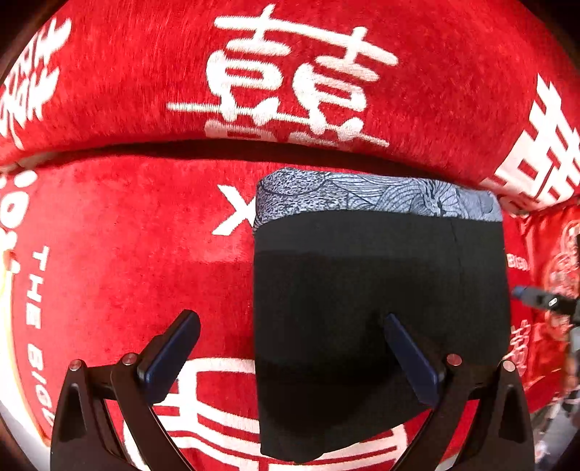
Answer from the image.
**How far does point x=384, y=274 lie from the point of view of this shot?**
13.4 cm

**How far does point x=229, y=182 lie from the point of view of this shot?**
21.6 cm

**How far does point x=393, y=396 lie from the point of view of this shot?**
11.3 cm

